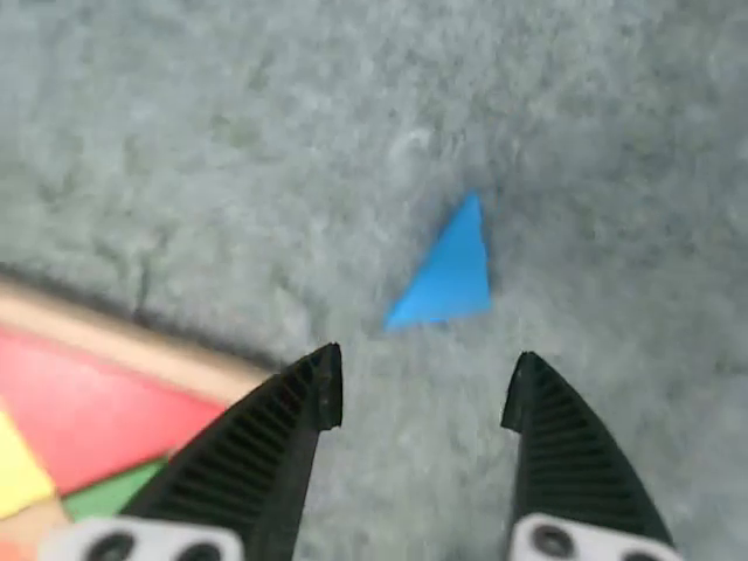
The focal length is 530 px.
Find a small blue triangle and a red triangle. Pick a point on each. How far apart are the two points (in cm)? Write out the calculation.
Small blue triangle: at (448, 270), depth ≈ 15.8 cm
Red triangle: at (104, 410), depth ≈ 17.3 cm
Offset in the image plane ≈ 11.8 cm
Depth offset = 17.3 - 15.8 = 1.5 cm
Total distance = √(offset in the image plane² + depth offset²) = √(11.8² + 1.5²) = 11.9 cm
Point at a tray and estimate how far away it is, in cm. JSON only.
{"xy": [140, 340], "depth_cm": 16.4}
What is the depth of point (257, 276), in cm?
16.8
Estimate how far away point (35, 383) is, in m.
0.17
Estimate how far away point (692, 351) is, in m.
0.18
